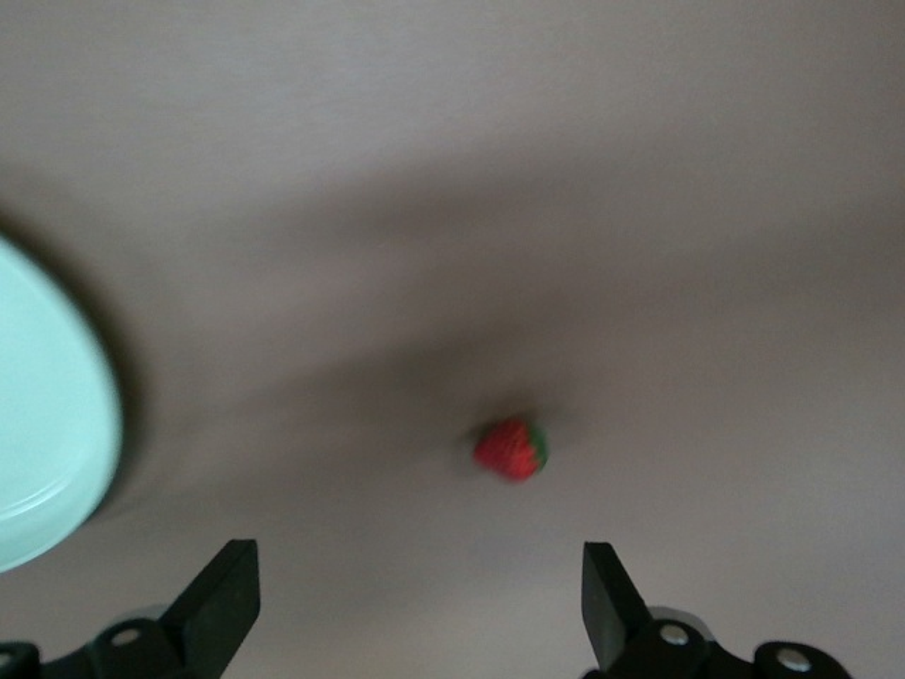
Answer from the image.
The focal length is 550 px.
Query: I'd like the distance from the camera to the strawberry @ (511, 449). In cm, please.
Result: In camera coordinates, the strawberry @ (511, 449) has a depth of 28.1 centimeters.
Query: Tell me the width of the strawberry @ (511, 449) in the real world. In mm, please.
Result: For the strawberry @ (511, 449), the width is 39 millimeters.
